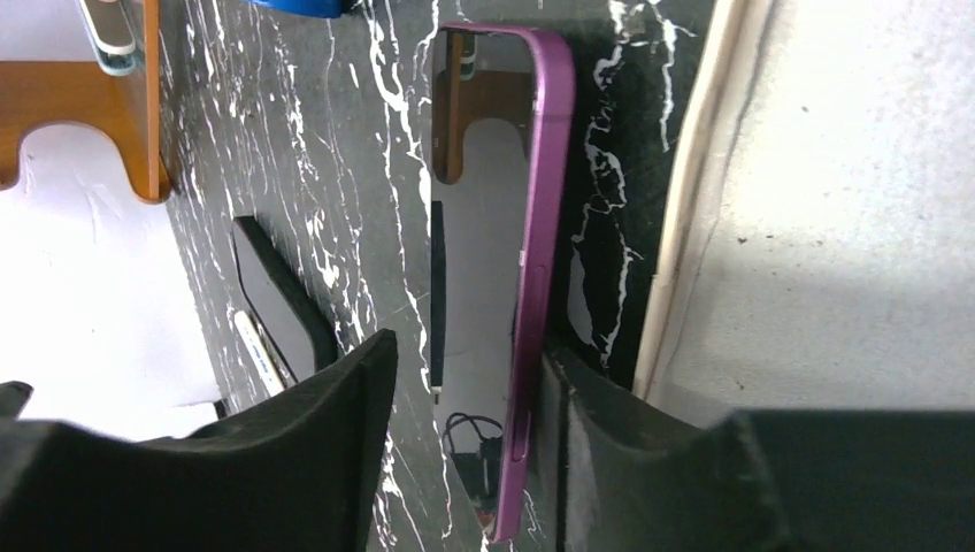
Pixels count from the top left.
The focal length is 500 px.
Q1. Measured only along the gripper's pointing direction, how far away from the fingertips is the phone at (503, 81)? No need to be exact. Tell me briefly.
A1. 2 cm or so.

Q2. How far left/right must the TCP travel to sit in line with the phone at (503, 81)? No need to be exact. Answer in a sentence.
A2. It comes to 1 cm right.

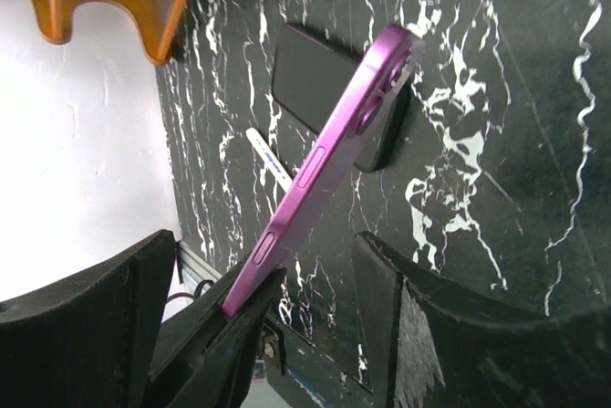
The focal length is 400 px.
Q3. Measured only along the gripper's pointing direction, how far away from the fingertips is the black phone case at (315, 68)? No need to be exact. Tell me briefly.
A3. 20 cm or so.

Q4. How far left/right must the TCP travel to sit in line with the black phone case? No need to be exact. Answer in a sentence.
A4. It comes to 4 cm right.

